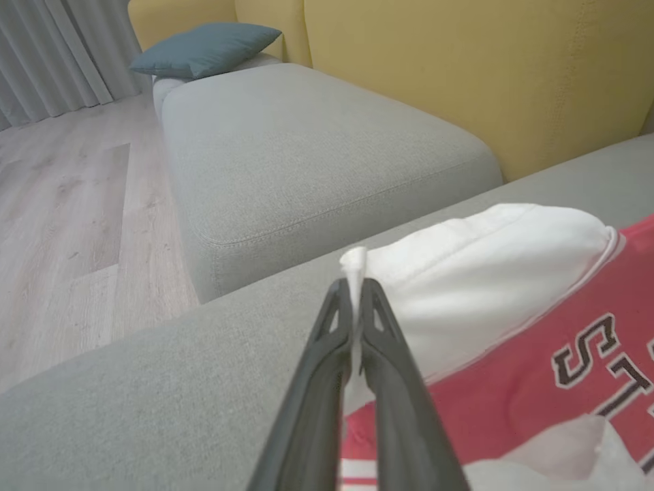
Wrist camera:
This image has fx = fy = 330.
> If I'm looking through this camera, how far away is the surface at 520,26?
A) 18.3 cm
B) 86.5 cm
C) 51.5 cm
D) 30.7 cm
C) 51.5 cm
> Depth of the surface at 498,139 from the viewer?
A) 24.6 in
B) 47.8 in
A) 24.6 in
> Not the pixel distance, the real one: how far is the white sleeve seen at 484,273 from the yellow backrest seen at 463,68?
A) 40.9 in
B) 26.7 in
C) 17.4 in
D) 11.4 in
B) 26.7 in
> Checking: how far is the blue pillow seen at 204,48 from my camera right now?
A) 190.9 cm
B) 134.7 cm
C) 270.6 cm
B) 134.7 cm
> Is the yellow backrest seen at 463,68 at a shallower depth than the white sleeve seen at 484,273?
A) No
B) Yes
A) No
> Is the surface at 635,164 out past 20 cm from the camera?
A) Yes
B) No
A) Yes
